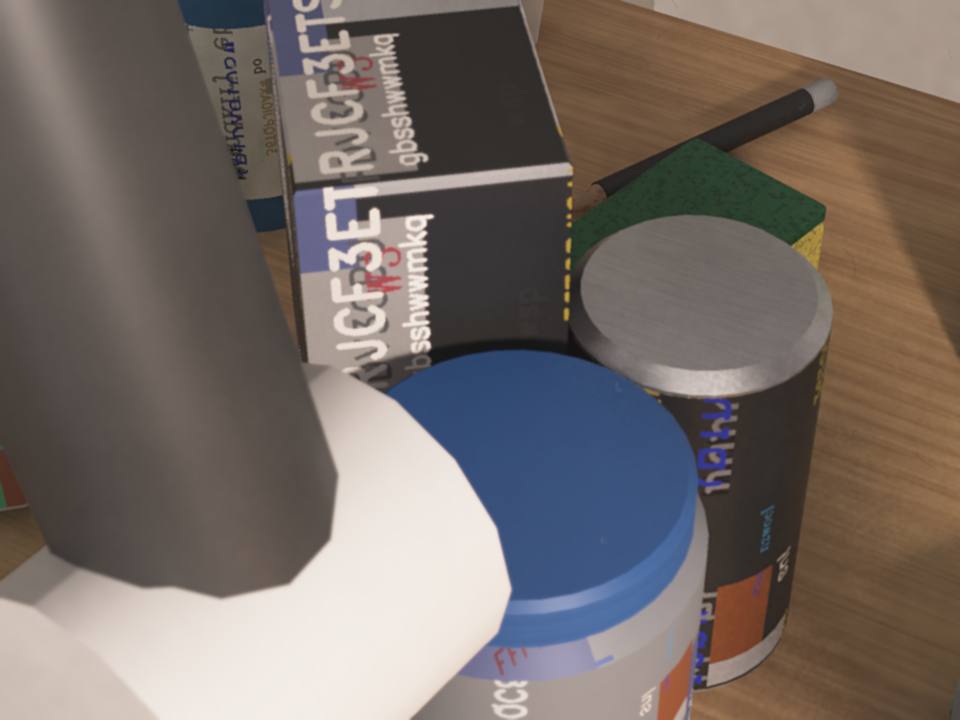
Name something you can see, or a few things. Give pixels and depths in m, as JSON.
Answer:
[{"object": "pen", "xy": [723, 136], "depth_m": 0.720}]

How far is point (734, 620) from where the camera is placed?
0.528 m

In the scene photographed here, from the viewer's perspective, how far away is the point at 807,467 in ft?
1.681

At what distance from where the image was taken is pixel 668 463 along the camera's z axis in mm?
440

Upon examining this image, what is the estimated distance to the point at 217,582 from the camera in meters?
0.324

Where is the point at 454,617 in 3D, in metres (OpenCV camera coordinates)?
(-0.005, 0.046, 0.354)

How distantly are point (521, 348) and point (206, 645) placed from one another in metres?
0.174

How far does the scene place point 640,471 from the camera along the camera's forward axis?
43.8 centimetres

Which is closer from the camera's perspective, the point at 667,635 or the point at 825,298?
the point at 667,635

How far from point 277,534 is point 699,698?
0.250 meters

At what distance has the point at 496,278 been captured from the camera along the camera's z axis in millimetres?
462

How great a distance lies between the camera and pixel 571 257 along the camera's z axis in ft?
2.107

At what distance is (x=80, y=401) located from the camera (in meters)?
0.305

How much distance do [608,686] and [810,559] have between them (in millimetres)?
171

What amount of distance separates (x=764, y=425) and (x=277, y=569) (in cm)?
18.3

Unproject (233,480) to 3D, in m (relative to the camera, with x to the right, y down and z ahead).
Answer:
(-0.039, 0.019, 0.318)

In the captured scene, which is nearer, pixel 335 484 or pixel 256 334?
pixel 256 334

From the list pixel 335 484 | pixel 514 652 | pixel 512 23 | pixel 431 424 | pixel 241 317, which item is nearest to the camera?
pixel 241 317
